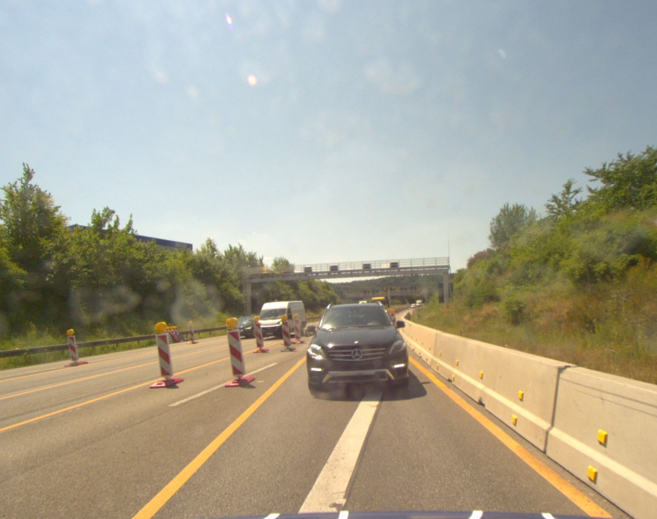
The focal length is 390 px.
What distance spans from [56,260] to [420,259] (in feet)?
119

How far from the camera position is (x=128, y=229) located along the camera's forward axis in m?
40.3

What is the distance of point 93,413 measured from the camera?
752 centimetres

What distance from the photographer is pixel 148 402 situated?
26.9ft

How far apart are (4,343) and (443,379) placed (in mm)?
23994

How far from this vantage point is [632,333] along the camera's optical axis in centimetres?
1090

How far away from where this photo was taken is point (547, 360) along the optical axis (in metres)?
10.4

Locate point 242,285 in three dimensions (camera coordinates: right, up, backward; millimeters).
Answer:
(-12964, -4352, -61274)

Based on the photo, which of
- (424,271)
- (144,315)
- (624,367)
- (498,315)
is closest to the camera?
(624,367)

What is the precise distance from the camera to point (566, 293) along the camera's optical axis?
52.6 feet

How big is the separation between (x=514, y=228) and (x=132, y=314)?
42995 mm

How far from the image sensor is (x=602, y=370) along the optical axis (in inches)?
333

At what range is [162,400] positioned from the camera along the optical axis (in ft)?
27.6

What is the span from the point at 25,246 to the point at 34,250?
55 centimetres

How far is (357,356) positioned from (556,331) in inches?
422

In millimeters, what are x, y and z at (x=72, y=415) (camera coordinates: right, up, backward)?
(-4897, -3017, -7423)

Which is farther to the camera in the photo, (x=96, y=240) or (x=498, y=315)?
(x=96, y=240)

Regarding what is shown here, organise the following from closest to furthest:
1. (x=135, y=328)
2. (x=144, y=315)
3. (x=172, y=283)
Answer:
(x=135, y=328)
(x=144, y=315)
(x=172, y=283)

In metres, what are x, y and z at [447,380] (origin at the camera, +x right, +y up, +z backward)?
(2.48, -2.52, -7.77)

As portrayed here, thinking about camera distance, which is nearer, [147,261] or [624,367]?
[624,367]

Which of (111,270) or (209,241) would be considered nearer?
(111,270)

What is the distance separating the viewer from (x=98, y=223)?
3438 centimetres

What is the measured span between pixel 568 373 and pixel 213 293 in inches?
1922
